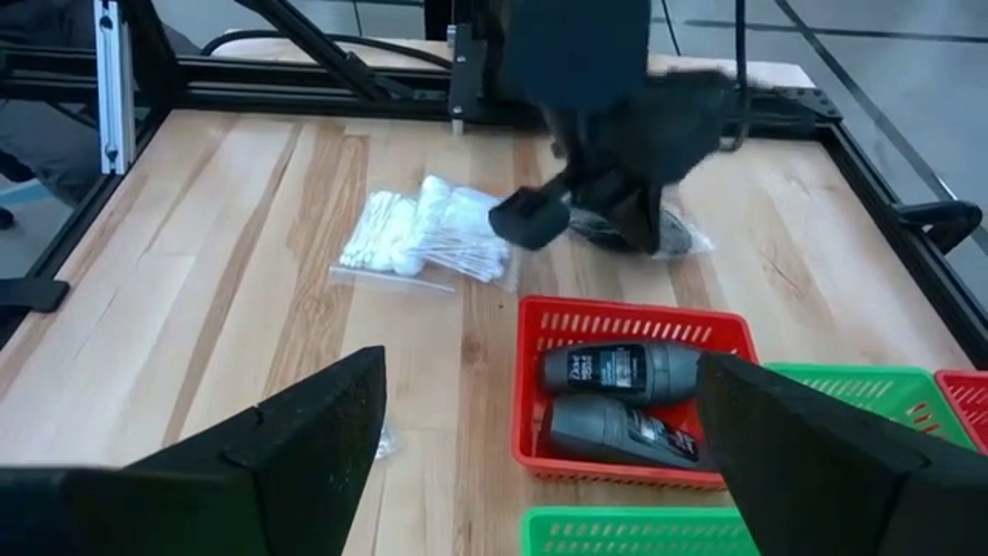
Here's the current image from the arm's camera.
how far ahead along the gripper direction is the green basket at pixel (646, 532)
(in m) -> 0.10 m.
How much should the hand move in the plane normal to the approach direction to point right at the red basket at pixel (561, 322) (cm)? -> Right by 3 cm; down by 9 cm.
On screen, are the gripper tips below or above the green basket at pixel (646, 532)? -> Above.
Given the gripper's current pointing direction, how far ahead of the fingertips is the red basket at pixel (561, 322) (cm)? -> 22 cm.
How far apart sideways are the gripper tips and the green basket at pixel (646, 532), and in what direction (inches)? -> Right by 3 in.
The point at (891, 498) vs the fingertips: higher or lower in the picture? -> Lower.
